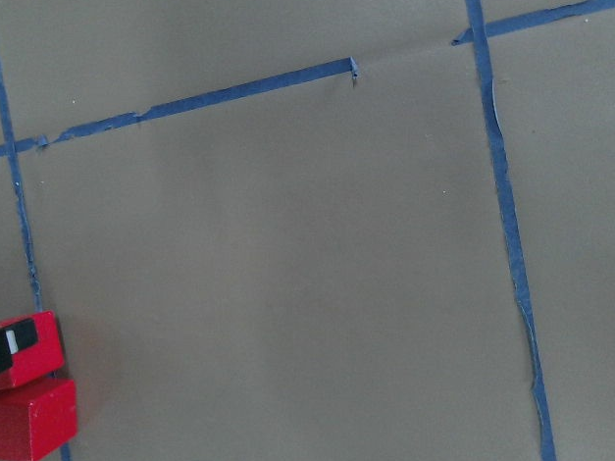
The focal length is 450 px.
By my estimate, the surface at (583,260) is 31cm from the camera.
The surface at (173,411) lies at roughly 38cm from the camera.
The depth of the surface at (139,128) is 38cm.
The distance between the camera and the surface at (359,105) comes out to 34cm.
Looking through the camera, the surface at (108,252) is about 39cm away.
